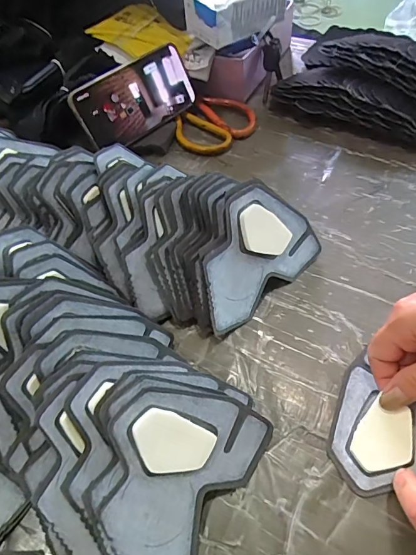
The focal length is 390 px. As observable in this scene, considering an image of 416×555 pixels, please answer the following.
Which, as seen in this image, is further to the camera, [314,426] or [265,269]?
[265,269]

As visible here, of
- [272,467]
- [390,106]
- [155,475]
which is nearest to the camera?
[155,475]

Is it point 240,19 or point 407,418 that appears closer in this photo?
point 407,418

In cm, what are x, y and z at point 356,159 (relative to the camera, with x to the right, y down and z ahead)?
(17.0, -13.6, 44.7)

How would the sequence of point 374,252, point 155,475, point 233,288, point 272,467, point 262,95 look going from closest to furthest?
point 155,475, point 272,467, point 233,288, point 374,252, point 262,95

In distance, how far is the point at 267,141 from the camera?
470mm

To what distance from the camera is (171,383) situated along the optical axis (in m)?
0.263

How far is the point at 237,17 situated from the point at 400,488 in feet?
1.525

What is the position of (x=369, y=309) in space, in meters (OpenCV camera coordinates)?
(0.140, 0.028, 0.335)

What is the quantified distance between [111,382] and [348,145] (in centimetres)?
37.9

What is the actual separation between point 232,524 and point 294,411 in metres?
0.088

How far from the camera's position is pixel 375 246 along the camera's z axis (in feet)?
1.226

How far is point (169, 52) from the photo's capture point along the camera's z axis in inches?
18.17

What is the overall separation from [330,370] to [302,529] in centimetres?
11.3

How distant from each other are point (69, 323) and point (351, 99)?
392 millimetres

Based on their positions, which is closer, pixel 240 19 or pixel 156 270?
pixel 156 270

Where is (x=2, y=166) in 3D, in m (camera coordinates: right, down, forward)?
(-0.201, -0.108, 0.380)

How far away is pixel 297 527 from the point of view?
25.0cm

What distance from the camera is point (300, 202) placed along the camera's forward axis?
0.414 meters

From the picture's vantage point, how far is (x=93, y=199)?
0.340 meters

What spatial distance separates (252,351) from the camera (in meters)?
0.327

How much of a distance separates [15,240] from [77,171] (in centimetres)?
8.6

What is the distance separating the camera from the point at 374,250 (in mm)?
372
